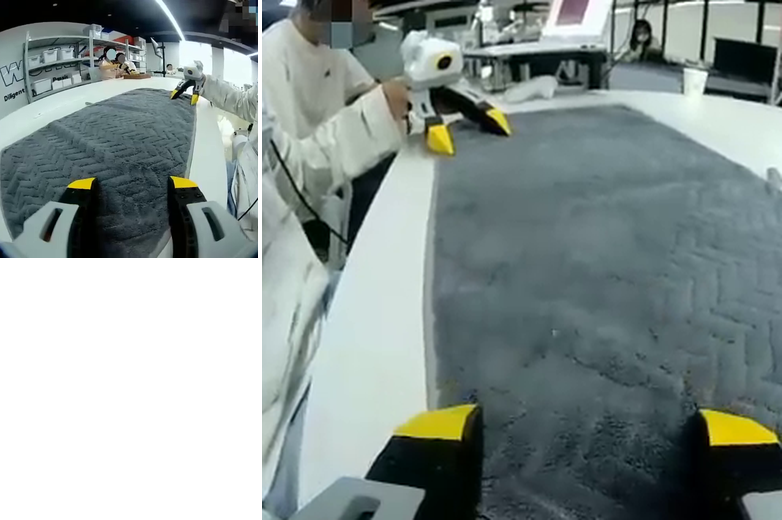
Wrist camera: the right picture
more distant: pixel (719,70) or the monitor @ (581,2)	Pixel (719,70).
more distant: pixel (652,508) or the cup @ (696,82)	The cup @ (696,82).
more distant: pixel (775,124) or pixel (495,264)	Pixel (775,124).
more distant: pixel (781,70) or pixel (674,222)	Pixel (781,70).
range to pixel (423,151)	43.6 cm.
